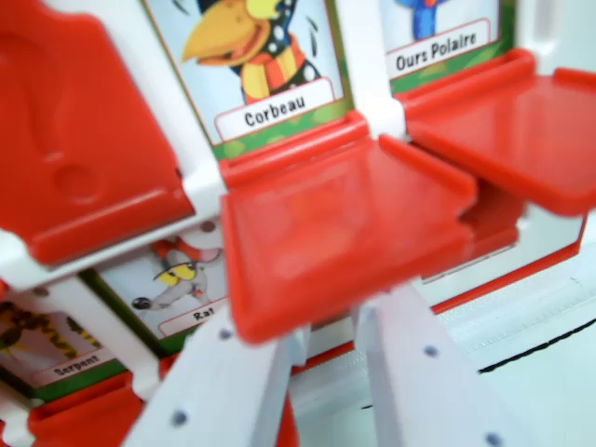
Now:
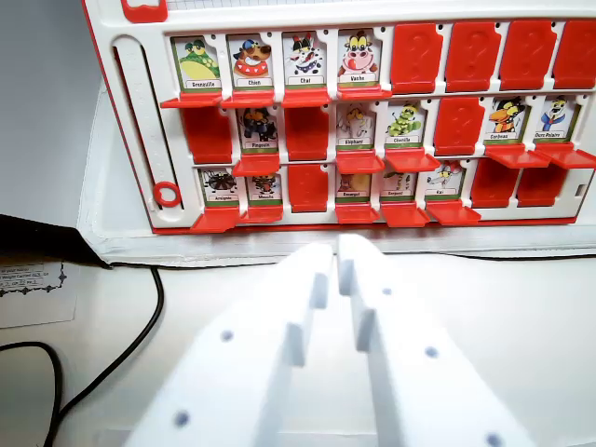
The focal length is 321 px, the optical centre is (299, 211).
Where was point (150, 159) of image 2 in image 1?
out of view
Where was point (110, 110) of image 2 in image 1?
out of view
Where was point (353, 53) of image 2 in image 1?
out of view
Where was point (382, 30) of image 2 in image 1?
out of view
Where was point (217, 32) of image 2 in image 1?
out of view
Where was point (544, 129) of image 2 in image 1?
[419, 35]
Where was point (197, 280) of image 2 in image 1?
out of view
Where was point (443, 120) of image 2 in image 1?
out of view
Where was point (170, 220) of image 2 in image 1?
out of view
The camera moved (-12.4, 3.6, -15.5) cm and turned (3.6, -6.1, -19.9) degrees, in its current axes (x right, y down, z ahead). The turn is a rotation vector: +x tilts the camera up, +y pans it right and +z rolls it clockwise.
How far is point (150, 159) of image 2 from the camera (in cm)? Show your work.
Match in image 1: out of view, so can't triangulate
Depth ≈ 21.6 cm
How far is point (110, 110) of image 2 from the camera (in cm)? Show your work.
Match in image 1: out of view, so can't triangulate
Depth ≈ 28.7 cm
